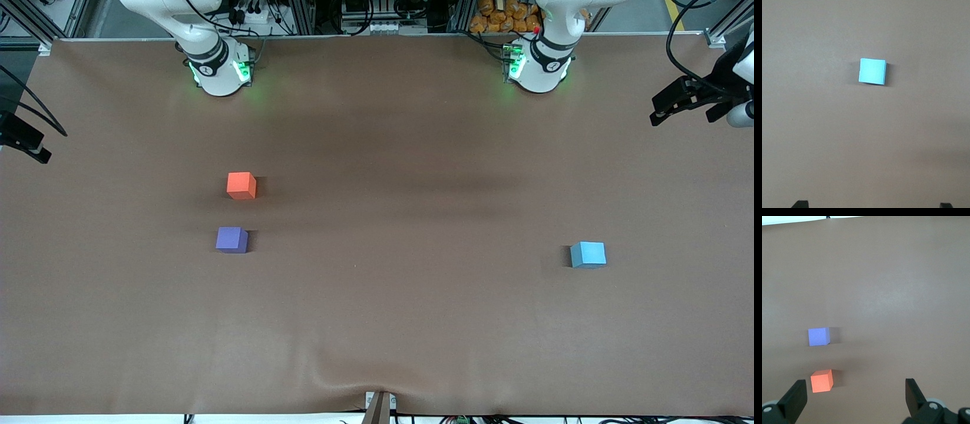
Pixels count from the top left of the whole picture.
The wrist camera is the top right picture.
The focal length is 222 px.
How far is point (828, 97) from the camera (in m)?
0.622
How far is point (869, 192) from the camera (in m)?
0.671
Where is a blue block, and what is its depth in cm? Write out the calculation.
Location: (872, 71)
Endpoints: (859, 70), (886, 72)
Size in pixels = √((886 − 859)² + (72 − 70)²) = 27 px
True size ≈ 7.0 cm
Depth = focal length × true size ÷ size in pixels = 222 × 7.0 ÷ 27 = 57.6 cm
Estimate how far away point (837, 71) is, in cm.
60.8
